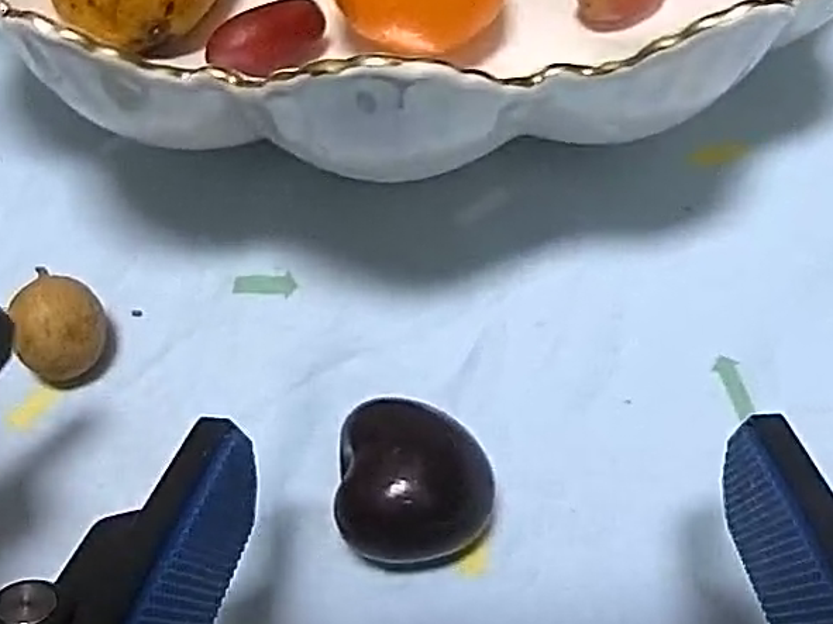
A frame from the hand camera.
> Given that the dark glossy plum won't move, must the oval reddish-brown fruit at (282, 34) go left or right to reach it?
right
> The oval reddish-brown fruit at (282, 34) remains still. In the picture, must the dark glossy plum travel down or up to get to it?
up
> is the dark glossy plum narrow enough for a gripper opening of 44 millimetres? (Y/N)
Y
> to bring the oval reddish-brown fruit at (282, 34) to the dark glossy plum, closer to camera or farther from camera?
closer
